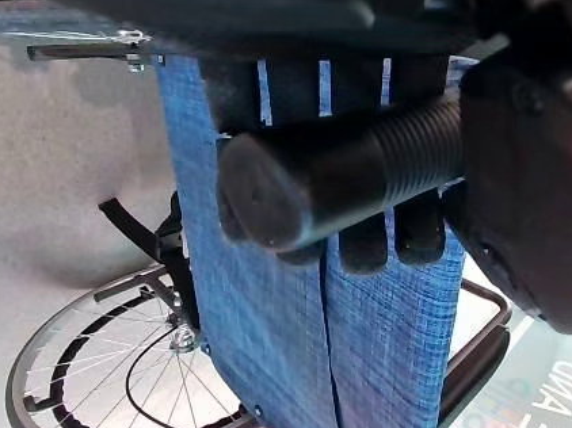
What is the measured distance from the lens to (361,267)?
134 millimetres

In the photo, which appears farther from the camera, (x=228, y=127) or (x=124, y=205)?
(x=124, y=205)

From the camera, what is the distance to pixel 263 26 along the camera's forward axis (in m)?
0.066

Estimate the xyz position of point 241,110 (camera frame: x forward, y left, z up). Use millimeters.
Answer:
(110, 11, 28)

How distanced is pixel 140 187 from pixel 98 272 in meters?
0.182

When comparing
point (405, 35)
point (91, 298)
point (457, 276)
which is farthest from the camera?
point (91, 298)

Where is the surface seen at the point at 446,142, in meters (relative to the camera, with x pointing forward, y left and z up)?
(0.095, -0.039, 0.017)

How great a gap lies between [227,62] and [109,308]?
0.856 metres

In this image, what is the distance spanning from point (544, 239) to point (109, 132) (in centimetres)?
83.9

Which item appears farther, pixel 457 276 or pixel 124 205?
pixel 124 205

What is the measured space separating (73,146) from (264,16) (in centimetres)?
80.6

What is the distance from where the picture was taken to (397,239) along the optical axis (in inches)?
5.33

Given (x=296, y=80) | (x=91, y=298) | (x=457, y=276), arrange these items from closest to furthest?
(x=296, y=80)
(x=457, y=276)
(x=91, y=298)

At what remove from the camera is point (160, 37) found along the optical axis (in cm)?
6.9

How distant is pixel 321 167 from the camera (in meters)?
0.086

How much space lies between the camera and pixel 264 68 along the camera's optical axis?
0.115 metres

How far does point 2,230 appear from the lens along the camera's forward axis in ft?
2.455

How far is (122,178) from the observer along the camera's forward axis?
84.0 cm

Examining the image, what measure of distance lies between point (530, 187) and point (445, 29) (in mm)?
31

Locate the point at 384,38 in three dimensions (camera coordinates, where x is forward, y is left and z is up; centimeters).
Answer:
(7.1, -1.7, 3.1)

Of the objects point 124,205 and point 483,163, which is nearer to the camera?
point 483,163

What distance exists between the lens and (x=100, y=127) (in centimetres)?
79.3

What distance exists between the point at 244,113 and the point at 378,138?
0.038 metres
